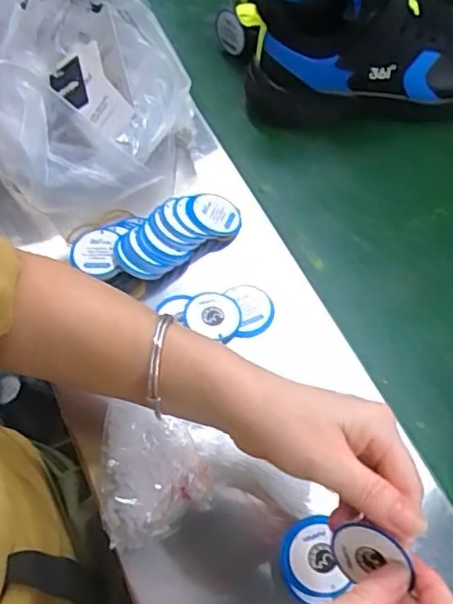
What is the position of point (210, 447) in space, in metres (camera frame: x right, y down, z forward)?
(-0.012, 0.107, 0.436)

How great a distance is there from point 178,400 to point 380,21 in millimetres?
433

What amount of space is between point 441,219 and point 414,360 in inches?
6.14

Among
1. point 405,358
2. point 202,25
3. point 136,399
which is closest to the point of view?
point 136,399

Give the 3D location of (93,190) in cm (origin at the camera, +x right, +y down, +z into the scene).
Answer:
(-11.9, -9.8, 54.8)

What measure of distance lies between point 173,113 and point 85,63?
9.6cm

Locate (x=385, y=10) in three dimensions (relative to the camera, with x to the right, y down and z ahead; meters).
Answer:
(0.148, -0.269, 0.589)

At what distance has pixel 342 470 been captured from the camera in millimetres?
303

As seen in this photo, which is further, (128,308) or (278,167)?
(278,167)

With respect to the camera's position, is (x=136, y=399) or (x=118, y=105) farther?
(x=118, y=105)

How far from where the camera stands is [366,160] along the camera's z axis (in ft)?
2.084

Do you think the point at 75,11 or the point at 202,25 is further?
the point at 202,25

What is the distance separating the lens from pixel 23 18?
60.6 centimetres

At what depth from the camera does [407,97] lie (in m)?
0.646

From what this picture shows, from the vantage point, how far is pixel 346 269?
0.575m

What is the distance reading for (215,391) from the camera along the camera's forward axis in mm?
338

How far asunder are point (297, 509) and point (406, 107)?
441 millimetres

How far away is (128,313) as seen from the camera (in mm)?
387

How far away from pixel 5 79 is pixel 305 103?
28.8 cm

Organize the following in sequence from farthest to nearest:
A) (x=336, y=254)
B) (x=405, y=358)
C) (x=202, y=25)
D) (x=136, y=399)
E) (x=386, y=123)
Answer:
(x=202, y=25)
(x=386, y=123)
(x=336, y=254)
(x=405, y=358)
(x=136, y=399)

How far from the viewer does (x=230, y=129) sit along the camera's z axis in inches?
26.23

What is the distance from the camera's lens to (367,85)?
632 mm

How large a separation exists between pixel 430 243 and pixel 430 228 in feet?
0.051
